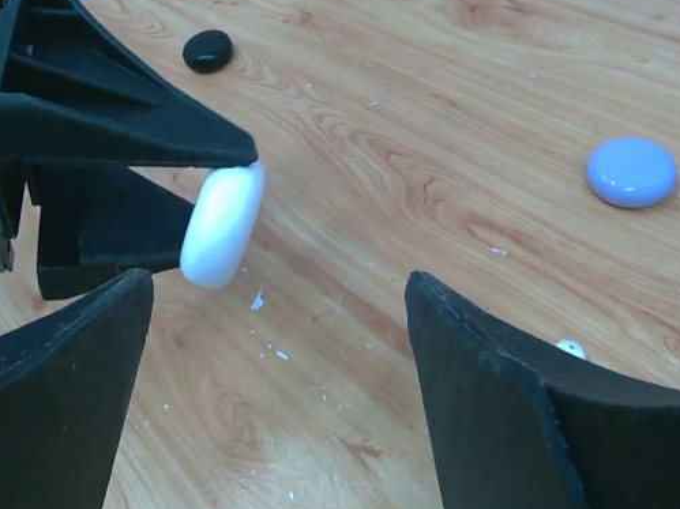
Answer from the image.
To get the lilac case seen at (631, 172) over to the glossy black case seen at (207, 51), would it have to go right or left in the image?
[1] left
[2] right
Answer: 1
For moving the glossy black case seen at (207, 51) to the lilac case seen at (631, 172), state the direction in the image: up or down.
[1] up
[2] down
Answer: 2
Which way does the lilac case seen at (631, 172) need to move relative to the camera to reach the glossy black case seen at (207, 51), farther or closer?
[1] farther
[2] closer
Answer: 1
